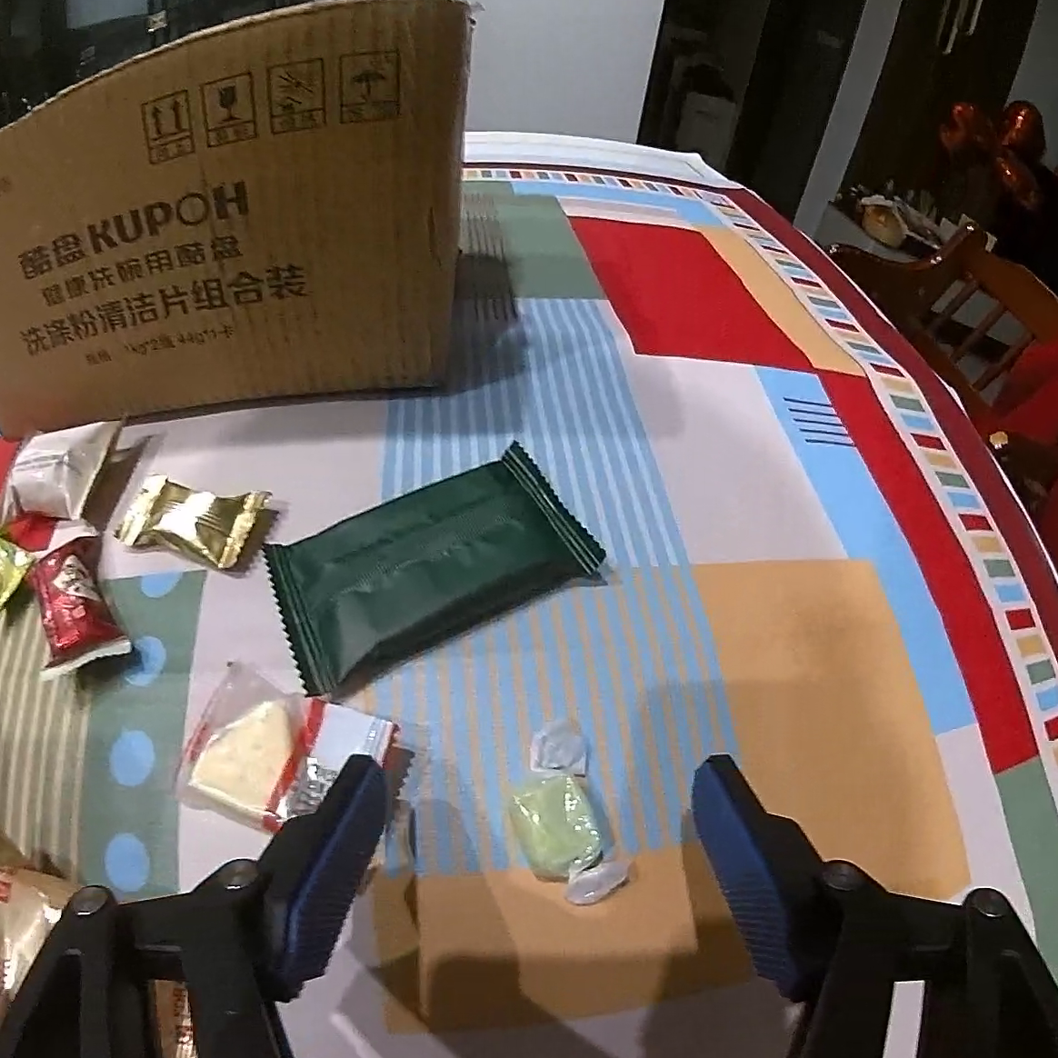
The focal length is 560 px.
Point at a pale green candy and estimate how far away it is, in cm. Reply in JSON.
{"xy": [553, 819], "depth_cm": 13.0}
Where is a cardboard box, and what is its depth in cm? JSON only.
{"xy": [224, 216], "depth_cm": 12.3}
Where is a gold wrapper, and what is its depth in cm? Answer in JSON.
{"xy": [200, 524], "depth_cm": 16.1}
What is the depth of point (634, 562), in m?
0.177
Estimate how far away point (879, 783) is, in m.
0.147
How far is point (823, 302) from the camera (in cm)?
30.2
